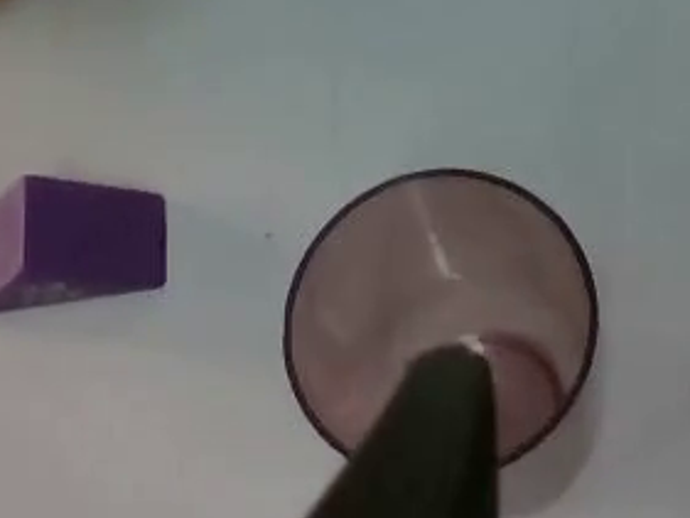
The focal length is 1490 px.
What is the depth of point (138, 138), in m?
0.457
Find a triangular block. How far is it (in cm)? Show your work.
Pixel: (65, 241)
Opposite edges: (53, 177), (69, 303)
Size in the image = sqrt((69 - 53)^2 + (303 - 177)^2) = 127 px
Actual size ≈ 3.7 cm
Distance from the camera = focal length * actual size / size in the image = 1490 * 3.7 / 127 = 43.4 cm
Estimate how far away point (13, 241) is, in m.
0.415
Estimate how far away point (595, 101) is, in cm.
45.3
